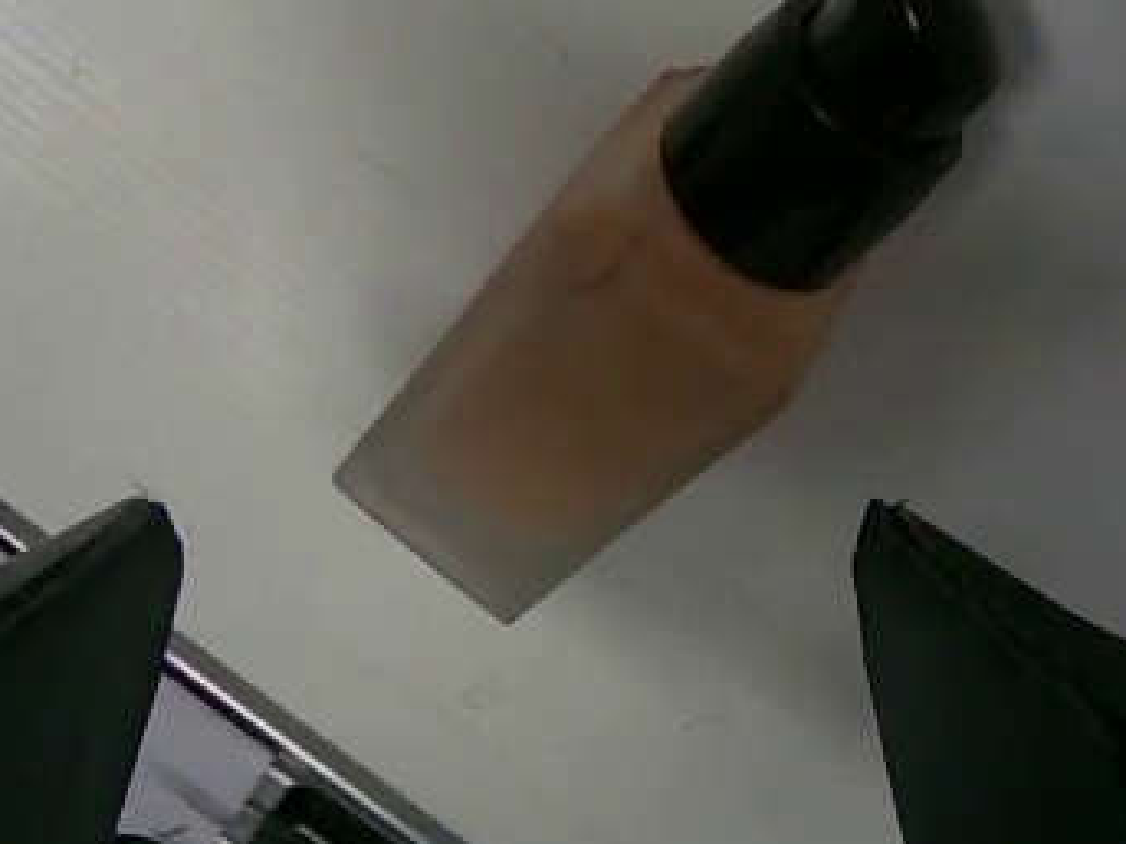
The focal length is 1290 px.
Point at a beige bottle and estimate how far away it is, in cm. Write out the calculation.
Location: (674, 293)
Edges: (581, 169), (813, 357)
Span in the image = √((813 - 581)² + (357 - 169)²) = 299 px
True span ≈ 3.0 cm
Depth = focal length · true span / span in the image = 1290 · 3.0 / 299 = 12.9 cm
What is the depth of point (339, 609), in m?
0.253
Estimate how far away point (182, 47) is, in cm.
17.9
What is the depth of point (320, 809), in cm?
31.1
